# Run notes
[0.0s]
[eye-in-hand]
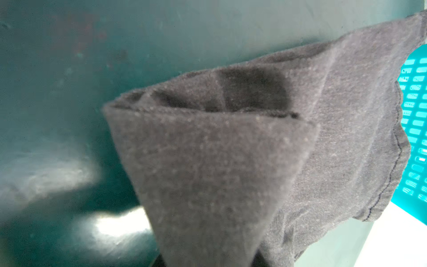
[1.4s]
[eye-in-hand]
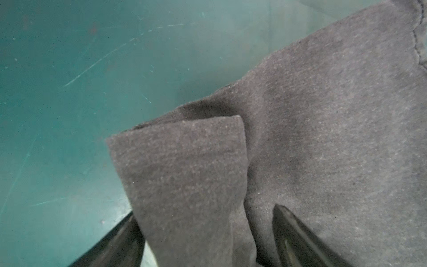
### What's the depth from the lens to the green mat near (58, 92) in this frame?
14.1 cm

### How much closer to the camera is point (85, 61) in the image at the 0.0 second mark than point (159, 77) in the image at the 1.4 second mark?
7.9 cm

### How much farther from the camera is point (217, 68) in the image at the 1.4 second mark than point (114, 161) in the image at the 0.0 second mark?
6.6 cm

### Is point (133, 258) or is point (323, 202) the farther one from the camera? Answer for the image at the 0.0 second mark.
Point (323, 202)

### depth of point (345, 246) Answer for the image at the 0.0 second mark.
29.6 cm

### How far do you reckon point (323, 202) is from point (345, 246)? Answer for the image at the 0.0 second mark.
24.0 cm

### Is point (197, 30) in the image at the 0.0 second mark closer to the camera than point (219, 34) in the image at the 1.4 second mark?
Yep

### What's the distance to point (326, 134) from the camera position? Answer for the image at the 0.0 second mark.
13.4 cm

